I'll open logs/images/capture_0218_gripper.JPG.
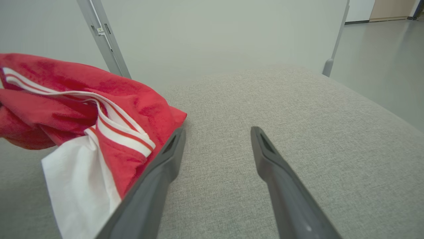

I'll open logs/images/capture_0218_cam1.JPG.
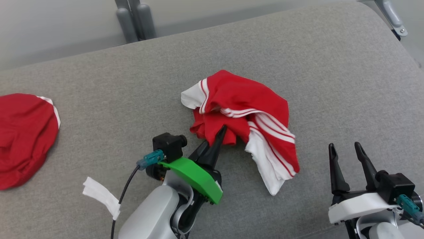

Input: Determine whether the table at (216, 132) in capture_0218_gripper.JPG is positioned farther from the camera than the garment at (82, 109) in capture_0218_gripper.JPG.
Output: Yes
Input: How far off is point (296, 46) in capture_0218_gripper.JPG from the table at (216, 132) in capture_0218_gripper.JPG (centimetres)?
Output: Going straight from the table at (216, 132) in capture_0218_gripper.JPG to point (296, 46) in capture_0218_gripper.JPG covers 73.0 centimetres.
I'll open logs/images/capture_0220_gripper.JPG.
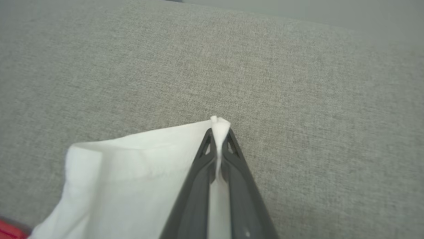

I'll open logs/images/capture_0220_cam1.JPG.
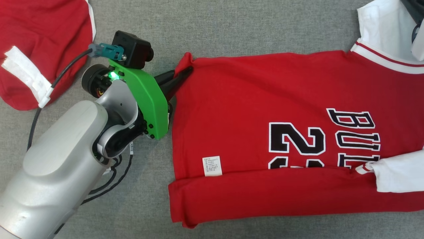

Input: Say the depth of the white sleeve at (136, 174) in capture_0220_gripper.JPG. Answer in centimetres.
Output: Along the camera's viewing axis, the white sleeve at (136, 174) in capture_0220_gripper.JPG is 10.8 centimetres out.
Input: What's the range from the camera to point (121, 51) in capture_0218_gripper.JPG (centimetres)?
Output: From where the picture was taken, point (121, 51) in capture_0218_gripper.JPG is about 65.4 centimetres away.
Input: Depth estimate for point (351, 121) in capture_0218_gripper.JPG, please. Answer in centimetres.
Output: The z-distance from the camera to point (351, 121) in capture_0218_gripper.JPG is 25.1 centimetres.
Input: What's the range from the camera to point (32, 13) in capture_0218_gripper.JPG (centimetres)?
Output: The camera sees point (32, 13) in capture_0218_gripper.JPG at a depth of 53.0 centimetres.
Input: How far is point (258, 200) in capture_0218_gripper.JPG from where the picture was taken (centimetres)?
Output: The camera's distance to point (258, 200) in capture_0218_gripper.JPG comes out to 17.1 centimetres.
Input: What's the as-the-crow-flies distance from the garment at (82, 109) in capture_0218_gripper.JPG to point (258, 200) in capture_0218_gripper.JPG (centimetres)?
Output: The straight-line distance between the garment at (82, 109) in capture_0218_gripper.JPG and point (258, 200) in capture_0218_gripper.JPG is 21.5 centimetres.
